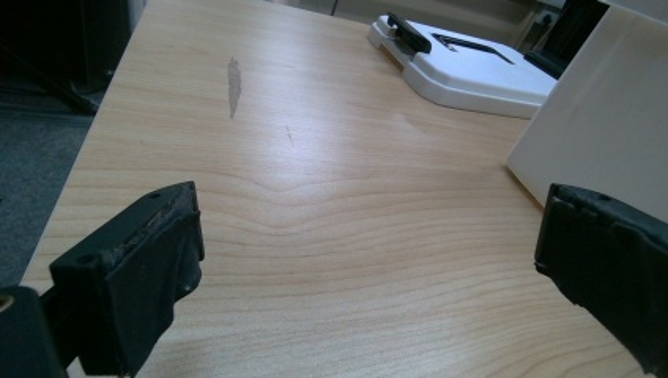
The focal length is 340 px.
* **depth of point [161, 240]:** 0.071 meters.
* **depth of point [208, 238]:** 0.155 meters.
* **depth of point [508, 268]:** 0.196 meters.
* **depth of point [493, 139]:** 0.333 meters.
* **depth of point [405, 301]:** 0.159 meters.
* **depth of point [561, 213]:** 0.080 meters.
